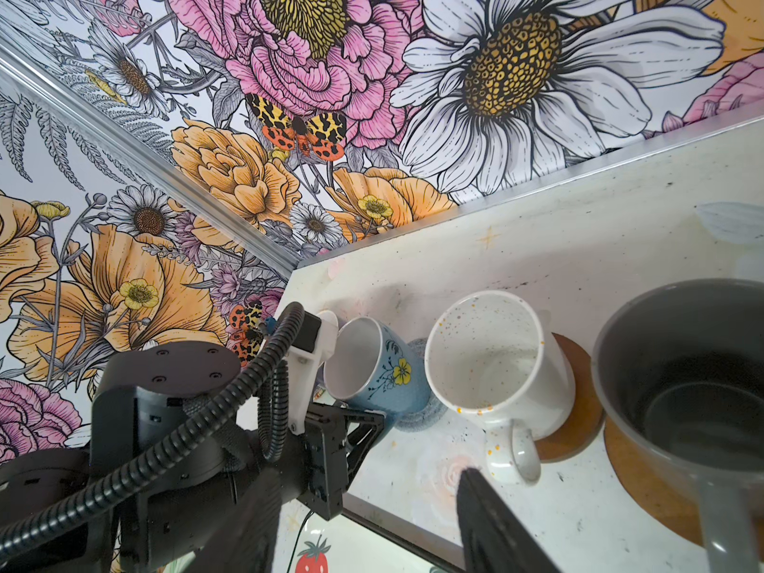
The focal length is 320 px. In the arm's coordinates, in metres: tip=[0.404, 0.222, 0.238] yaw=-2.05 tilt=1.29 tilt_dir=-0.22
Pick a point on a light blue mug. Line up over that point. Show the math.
Light blue mug: at (386, 372)
Spot straight below the gripper: (582, 551)
Offset right in the picture: about -0.087 m
Offset up in the picture: about 0.123 m
Picture right, in the arm's axes = (cos(yaw), sin(yaw)) = (cos(-2.05), sin(-2.05)) = (-0.461, -0.887)
Picture up, in the arm's axes = (-sin(yaw), cos(yaw)) = (0.887, -0.461)
Move = offset right * picture right + offset up * picture up = -0.087 * (-0.461, -0.887) + 0.123 * (0.887, -0.461) = (0.149, 0.020) m
Goal = tip + move = (0.404, 0.222) + (0.149, 0.020) = (0.553, 0.242) m
Distance to move = sqrt(0.149^2 + 0.020^2) = 0.150 m
Lined up before moving (within 0.02 m)? 0.150 >= 0.02, so no
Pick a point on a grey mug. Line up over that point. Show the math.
Grey mug: at (712, 377)
Spot straight below the gripper: (582, 551)
Offset right in the picture: about 0.114 m
Offset up in the picture: about 0.074 m
Picture right, in the arm's axes = (cos(yaw), sin(yaw)) = (cos(-2.05), sin(-2.05)) = (-0.461, -0.887)
Picture up, in the arm's axes = (-sin(yaw), cos(yaw)) = (0.887, -0.461)
Move = offset right * picture right + offset up * picture up = 0.114 * (-0.461, -0.887) + 0.074 * (0.887, -0.461) = (0.013, -0.135) m
Goal = tip + move = (0.404, 0.222) + (0.013, -0.135) = (0.417, 0.087) m
Distance to move = sqrt(0.013^2 + (-0.135)^2) = 0.136 m
Lined up before moving (within 0.02 m)? 0.136 >= 0.02, so no
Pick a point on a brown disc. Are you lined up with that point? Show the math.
Brown disc: at (638, 482)
Spot straight below the gripper: (582, 551)
Offset right in the picture: about 0.050 m
Offset up in the picture: about 0.032 m
Picture right, in the arm's axes = (cos(yaw), sin(yaw)) = (cos(-2.05), sin(-2.05)) = (-0.461, -0.887)
Picture up, in the arm's axes = (-sin(yaw), cos(yaw)) = (0.887, -0.461)
Move = offset right * picture right + offset up * picture up = 0.050 * (-0.461, -0.887) + 0.032 * (0.887, -0.461) = (0.005, -0.059) m
Goal = tip + move = (0.404, 0.222) + (0.005, -0.059) = (0.409, 0.163) m
Distance to move = sqrt(0.005^2 + (-0.059)^2) = 0.059 m
Lined up (within 0.02 m)? 0.059 >= 0.02, so no
